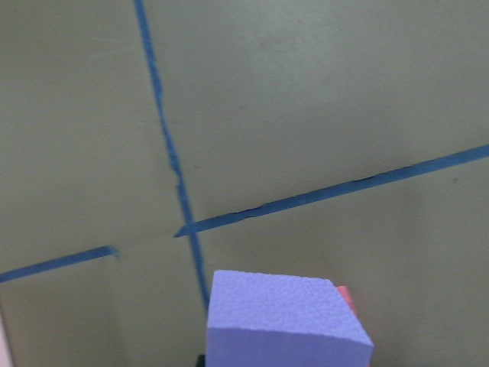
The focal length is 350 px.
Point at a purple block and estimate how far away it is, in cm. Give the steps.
Pixel: (280, 336)
Endpoints: (208, 318), (356, 318)
Apparent span = 356 - 208 = 148 px
Physical span ~ 7.4 cm
Distance = focal length * physical span / apparent span = 350 * 7.4 / 148 = 17.5 cm
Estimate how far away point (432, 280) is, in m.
0.312
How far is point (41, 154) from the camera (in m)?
0.424
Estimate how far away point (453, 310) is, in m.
0.306
